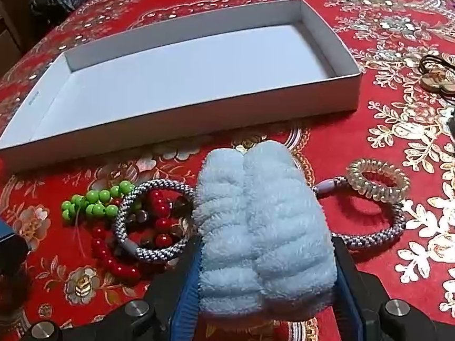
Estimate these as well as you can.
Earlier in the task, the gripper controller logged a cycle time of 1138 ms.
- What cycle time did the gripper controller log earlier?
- The gripper controller logged a cycle time of 1138 ms.
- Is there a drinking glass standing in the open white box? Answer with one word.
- No
- Edge to edge, how wide is the fluffy blue scrunchie seen at (265,238)? (in centimetres)
- 4.6 centimeters
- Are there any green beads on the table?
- Yes, there are green beads.
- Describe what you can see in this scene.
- A table is covered with a red cloth that has a shiny floral pattern, and a shallow white box sits open and empty on it. In front of the box are a fluffy light blue item at the gripper, grey braided bands, a coiled hair tie, and strings of green and red beads. The dark gripper reaches in from the bottom of the view.
